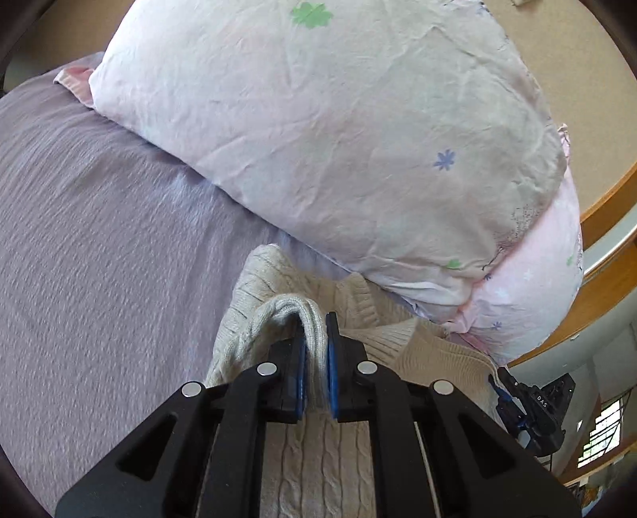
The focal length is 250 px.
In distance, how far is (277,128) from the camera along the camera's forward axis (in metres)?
0.124

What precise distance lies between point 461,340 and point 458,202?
1.015 feet

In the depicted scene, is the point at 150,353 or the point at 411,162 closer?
the point at 150,353

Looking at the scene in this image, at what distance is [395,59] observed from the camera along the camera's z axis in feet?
0.349

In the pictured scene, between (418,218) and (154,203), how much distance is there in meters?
0.189

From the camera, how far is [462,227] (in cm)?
19.1

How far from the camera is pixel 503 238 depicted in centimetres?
22.5

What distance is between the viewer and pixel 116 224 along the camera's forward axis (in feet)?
0.349

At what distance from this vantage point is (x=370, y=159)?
0.465 ft

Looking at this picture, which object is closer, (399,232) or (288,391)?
(288,391)

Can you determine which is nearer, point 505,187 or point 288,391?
point 288,391

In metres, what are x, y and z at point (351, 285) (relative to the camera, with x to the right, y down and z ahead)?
(0.031, 0.022, 0.212)

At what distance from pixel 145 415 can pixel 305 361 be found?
80 mm

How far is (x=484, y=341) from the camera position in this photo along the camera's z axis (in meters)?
0.380

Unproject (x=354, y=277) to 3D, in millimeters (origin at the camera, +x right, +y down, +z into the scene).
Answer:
(35, 15, 217)

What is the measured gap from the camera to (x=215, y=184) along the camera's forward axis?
161mm

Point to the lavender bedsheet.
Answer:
(100,239)

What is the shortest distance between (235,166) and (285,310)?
9.9cm
